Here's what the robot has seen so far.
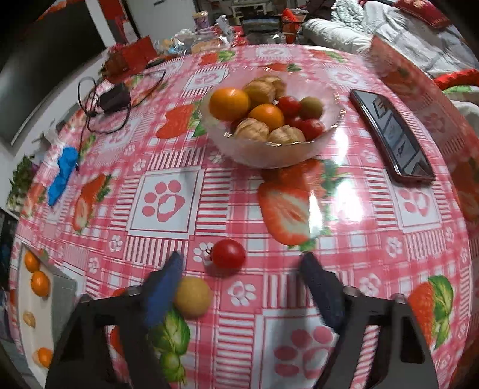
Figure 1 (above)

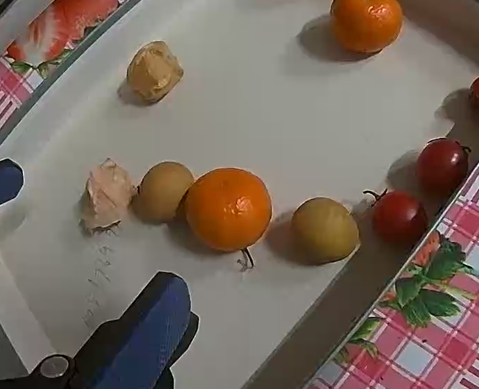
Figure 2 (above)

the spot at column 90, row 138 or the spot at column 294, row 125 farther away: The spot at column 90, row 138
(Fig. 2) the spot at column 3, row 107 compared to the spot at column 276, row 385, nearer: The spot at column 276, row 385
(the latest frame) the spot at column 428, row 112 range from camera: 18.8 cm
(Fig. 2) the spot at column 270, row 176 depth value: 20.1 cm
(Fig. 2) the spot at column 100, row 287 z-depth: 20.8 cm
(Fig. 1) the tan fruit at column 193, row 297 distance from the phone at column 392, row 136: 24.6 cm
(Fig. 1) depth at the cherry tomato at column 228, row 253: 11.2 cm
